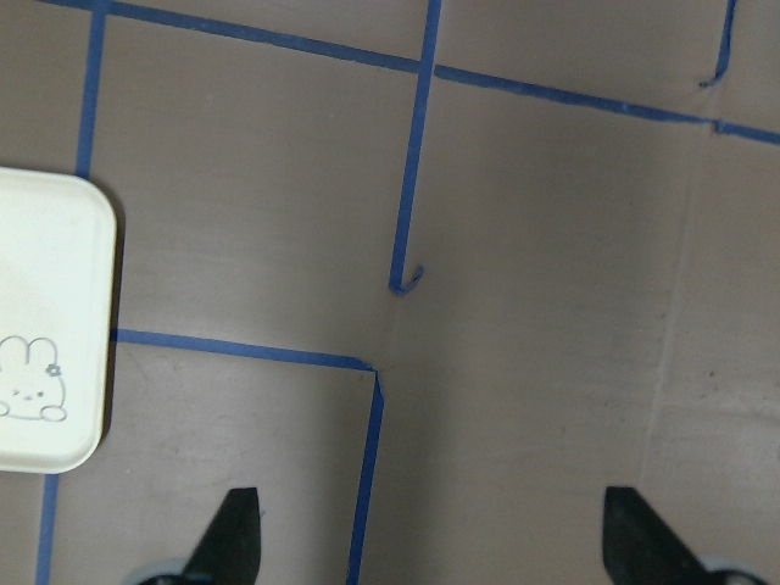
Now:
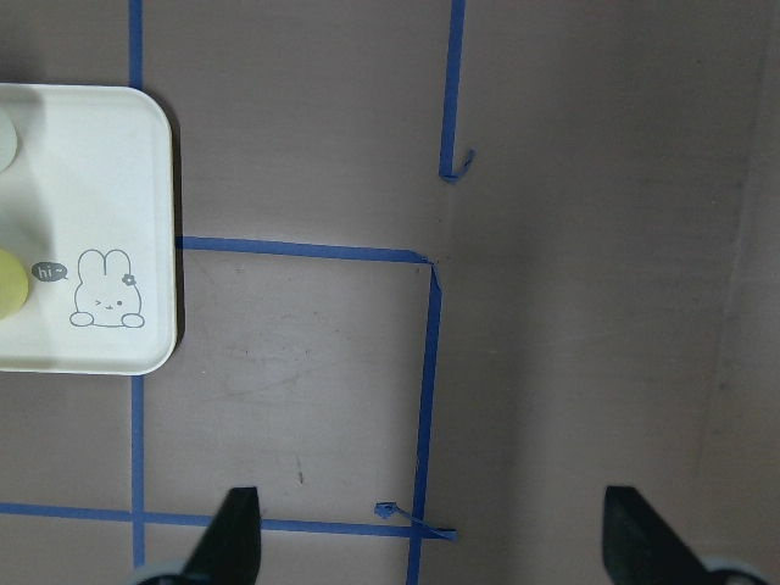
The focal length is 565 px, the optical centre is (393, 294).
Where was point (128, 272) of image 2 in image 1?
[53, 362]
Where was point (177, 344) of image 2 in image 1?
[100, 441]
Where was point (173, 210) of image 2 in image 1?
[111, 301]
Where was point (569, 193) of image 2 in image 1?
[511, 312]
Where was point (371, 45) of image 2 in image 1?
[331, 157]
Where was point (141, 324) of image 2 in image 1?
[63, 418]
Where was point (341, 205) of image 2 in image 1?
[289, 308]
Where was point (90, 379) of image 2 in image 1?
out of view
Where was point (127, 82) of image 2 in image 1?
[72, 170]
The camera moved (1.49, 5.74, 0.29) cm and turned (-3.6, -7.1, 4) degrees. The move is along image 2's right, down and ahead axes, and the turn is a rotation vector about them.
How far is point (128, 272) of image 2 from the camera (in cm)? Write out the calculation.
Match in image 1: (53, 362)
Lens distortion: small
With the camera's turn undone = (53, 362) rotated by (3.6, 7.1, -4) degrees = (148, 343)
Disparity in y = 343 - 272 = 71 px
Pixels from centre = 343 - 294 = 49 px
Depth = (focal length × move down - pixels from centre × move ahead) / disparity = (565 × 5.74 - 49 × 0.29) / 71 = (3243.1 - 14.21) / 71 = 3228.89 / 71 = 45.5 cm
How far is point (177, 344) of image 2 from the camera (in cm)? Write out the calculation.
Match in image 1: (100, 441)
Lens distortion: small
With the camera's turn undone = (100, 441) rotated by (3.6, 7.1, -4) degrees = (196, 413)
Disparity in y = 413 - 344 = 69 px
Pixels from centre = 413 - 294 = 119 px
Depth = (focal length × move down - pixels from centre × move ahead) / disparity = (565 × 5.74 - 119 × 0.29) / 69 = (3243.1 - 34.51) / 69 = 3208.59 / 69 = 46.5 cm
